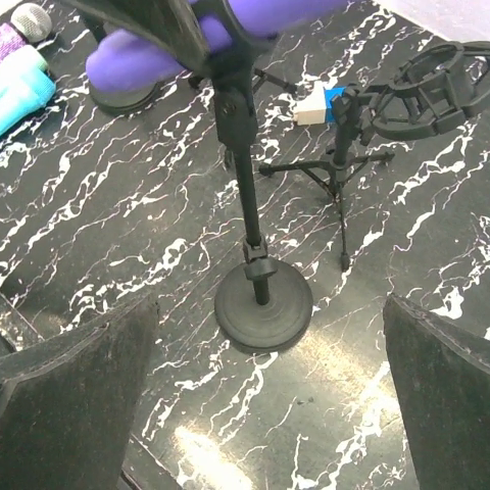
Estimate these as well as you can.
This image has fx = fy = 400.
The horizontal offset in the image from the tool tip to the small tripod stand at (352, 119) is 7.3 centimeters to the right.
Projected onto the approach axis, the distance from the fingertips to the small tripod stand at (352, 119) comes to 24.2 centimeters.
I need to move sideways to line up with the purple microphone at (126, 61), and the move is 8.0 centimeters to the left.
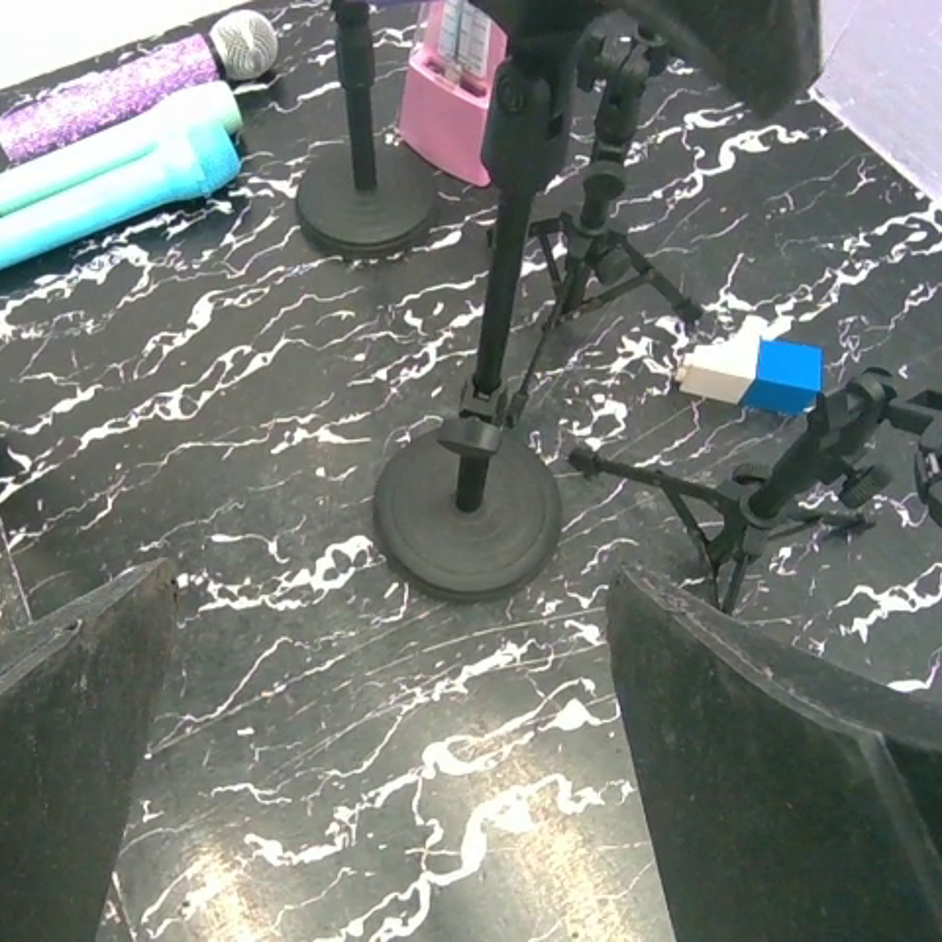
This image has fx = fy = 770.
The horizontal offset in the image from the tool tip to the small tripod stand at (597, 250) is 12.0 centimeters to the right.
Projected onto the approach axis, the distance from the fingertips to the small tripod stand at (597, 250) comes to 31.5 centimeters.
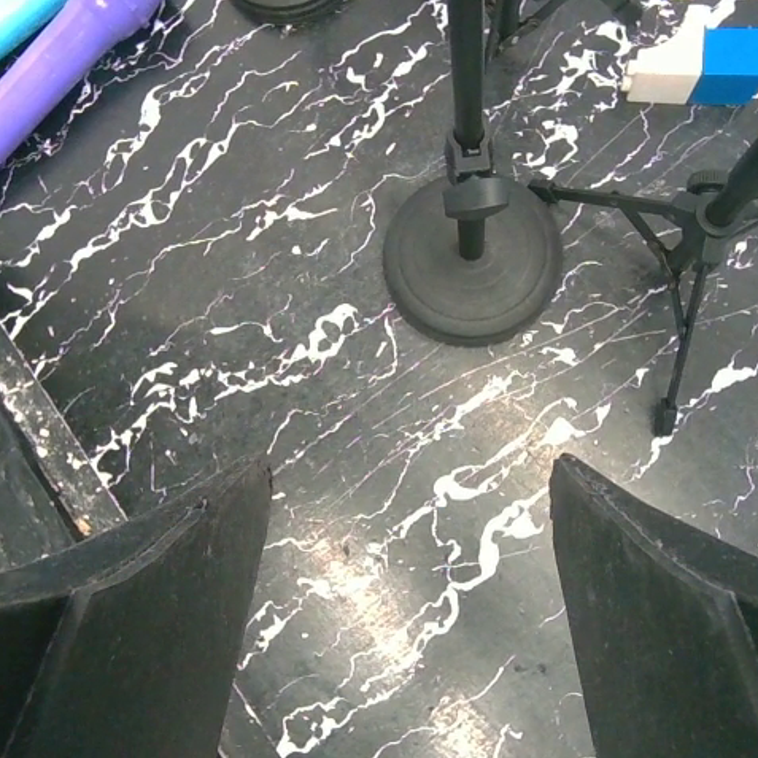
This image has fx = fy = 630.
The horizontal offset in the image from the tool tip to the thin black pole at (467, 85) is 2.1 centimeters to the right.
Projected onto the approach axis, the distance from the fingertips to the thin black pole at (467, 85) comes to 15.2 centimeters.
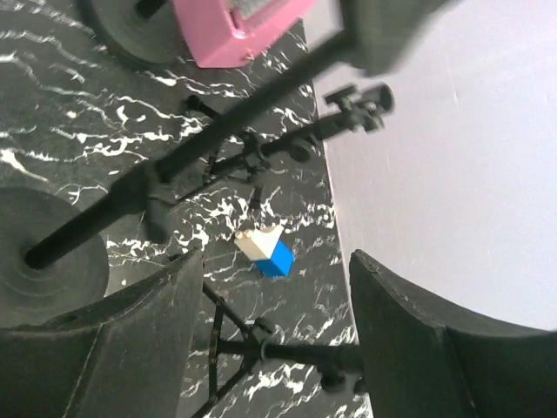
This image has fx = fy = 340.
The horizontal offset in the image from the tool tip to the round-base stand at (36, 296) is 17.3 centimeters to the left.
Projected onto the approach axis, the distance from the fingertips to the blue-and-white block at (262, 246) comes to 15.7 centimeters.
